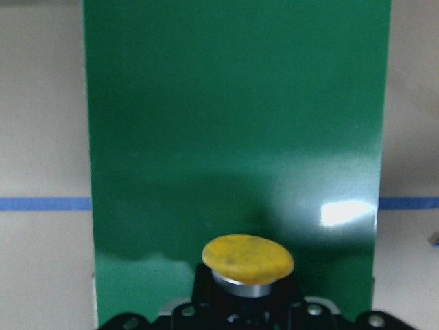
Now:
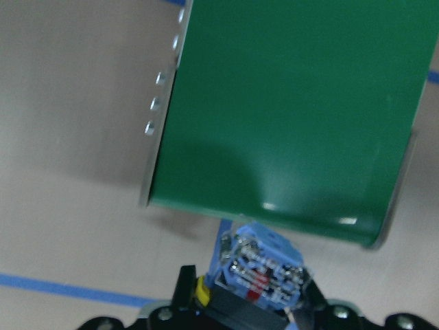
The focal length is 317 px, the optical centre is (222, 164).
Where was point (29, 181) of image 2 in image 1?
out of view
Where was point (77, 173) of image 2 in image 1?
out of view
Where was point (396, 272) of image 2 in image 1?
out of view
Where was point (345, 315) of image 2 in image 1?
on the gripper
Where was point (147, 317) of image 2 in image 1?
on the gripper
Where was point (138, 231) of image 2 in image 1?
out of view
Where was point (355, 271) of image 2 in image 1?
out of view
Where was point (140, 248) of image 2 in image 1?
out of view
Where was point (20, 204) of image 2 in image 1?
out of view
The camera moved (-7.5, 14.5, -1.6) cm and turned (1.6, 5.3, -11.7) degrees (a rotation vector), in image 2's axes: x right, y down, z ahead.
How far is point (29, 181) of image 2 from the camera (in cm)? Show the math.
Same point in image 1: out of view, so can't triangulate
Depth by eye ≈ 24.6 cm
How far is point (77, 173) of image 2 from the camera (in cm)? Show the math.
Same point in image 1: out of view, so can't triangulate
Depth by eye ≈ 24.9 cm
